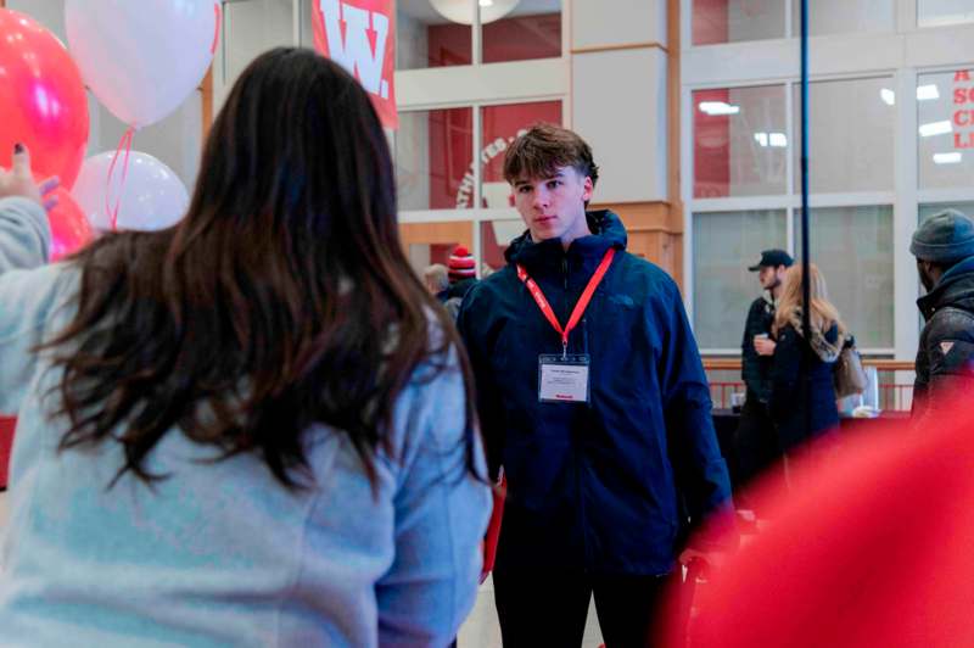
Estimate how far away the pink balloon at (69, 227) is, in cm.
340.8
